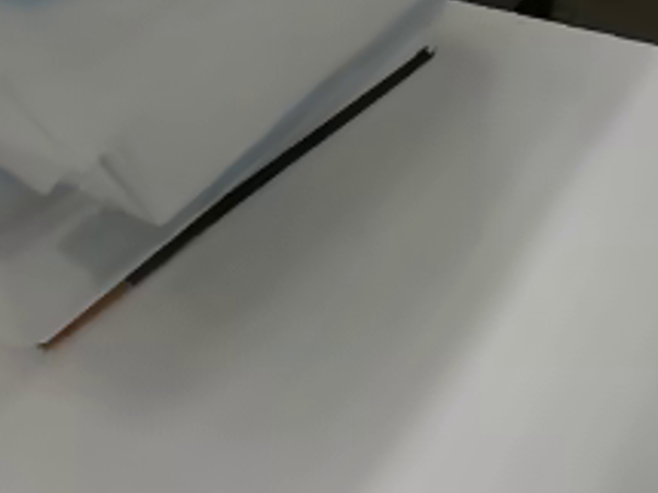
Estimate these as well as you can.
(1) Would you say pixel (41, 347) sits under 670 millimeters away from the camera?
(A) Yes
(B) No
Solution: (A) Yes
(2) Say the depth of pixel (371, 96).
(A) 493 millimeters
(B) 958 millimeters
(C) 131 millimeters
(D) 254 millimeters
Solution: (A) 493 millimeters
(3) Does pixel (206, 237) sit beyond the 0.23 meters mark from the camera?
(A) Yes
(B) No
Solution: (A) Yes
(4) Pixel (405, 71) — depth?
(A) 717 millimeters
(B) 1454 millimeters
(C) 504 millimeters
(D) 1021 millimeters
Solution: (C) 504 millimeters
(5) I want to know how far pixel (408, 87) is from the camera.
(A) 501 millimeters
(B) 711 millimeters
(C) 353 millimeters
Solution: (A) 501 millimeters
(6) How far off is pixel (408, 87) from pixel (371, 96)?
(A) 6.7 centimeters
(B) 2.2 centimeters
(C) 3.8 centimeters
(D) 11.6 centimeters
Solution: (B) 2.2 centimeters
